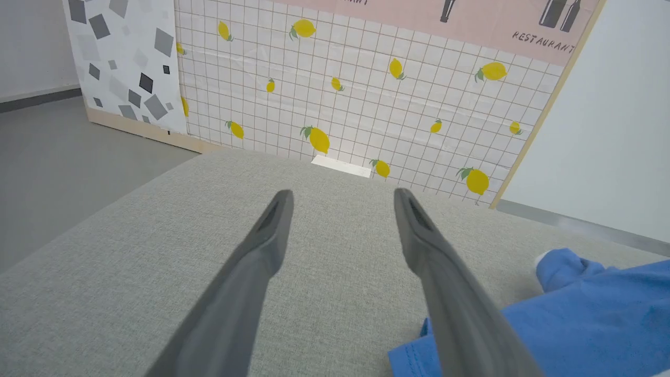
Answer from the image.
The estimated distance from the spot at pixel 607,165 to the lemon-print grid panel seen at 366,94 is 96.8 cm.
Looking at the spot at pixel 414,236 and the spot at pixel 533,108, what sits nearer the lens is the spot at pixel 414,236.
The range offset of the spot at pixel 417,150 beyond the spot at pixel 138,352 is 72.8 cm.
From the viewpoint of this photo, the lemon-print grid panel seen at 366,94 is 85.4 cm away.
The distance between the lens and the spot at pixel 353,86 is 85.0 cm.
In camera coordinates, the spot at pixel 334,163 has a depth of 96.2 cm.
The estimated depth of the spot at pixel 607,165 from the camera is 91.8 cm.
